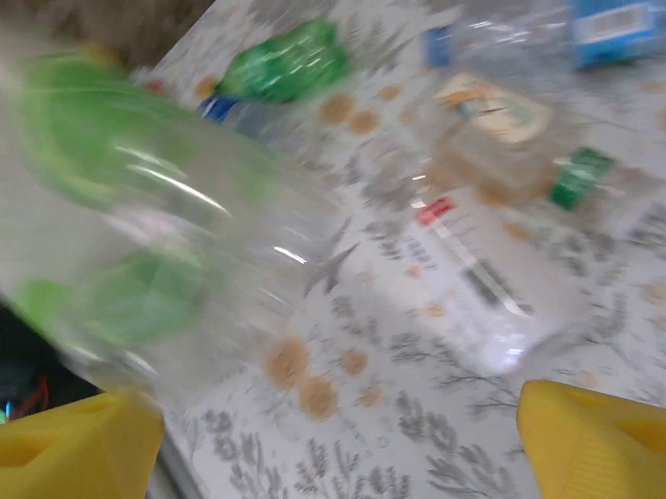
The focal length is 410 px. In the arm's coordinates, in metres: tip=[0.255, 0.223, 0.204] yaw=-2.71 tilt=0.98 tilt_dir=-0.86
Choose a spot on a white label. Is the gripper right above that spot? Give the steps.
White label: pixel (510, 116)
Going straight down, the gripper lands at: (459, 439)
Gap right in the picture ≈ 0.070 m
Gap up in the picture ≈ 0.183 m
Picture right, in the arm's axes = (cos(yaw), sin(yaw)) = (cos(-2.71), sin(-2.71)) = (-0.908, -0.418)
Picture up, in the arm's axes = (-sin(yaw), cos(yaw)) = (0.418, -0.908)
Move = gap right × picture right + gap up × picture up = 0.070 × (-0.908, -0.418) + 0.183 × (0.418, -0.908) = (0.013, -0.195) m
New position = tip + move = (0.255, 0.223) + (0.013, -0.195) = (0.268, 0.028) m
Distance to move = √(0.013² + (-0.195)²) = 0.195 m
Lined up (within 0.02 m)? 0.195 ≥ 0.02, so no
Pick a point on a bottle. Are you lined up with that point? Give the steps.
Bottle: pixel (299, 61)
Going straight down, the gripper lands at: (459, 439)
Gap right in the picture ≈ -0.093 m
Gap up in the picture ≈ 0.337 m
Picture right, in the arm's axes = (cos(yaw), sin(yaw)) = (cos(-2.71), sin(-2.71)) = (-0.908, -0.418)
Picture up, in the arm's axes = (-sin(yaw), cos(yaw)) = (0.418, -0.908)
Move = gap right × picture right + gap up × picture up = -0.093 × (-0.908, -0.418) + 0.337 × (0.418, -0.908) = (0.225, -0.267) m
New position = tip + move = (0.255, 0.223) + (0.225, -0.267) = (0.480, -0.044) m
Distance to move = √(0.225² + (-0.267)²) = 0.349 m
Lined up (within 0.02 m)? 0.349 ≥ 0.02, so no
